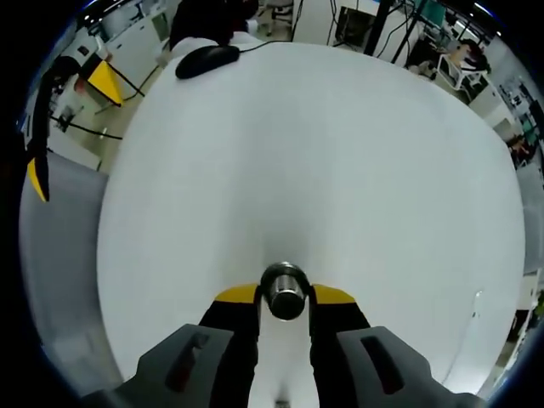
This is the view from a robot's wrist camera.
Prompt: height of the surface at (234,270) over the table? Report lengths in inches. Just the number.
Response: 0.0

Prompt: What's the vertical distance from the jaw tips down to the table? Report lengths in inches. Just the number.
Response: 0.7

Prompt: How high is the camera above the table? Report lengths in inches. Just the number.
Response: 6.1

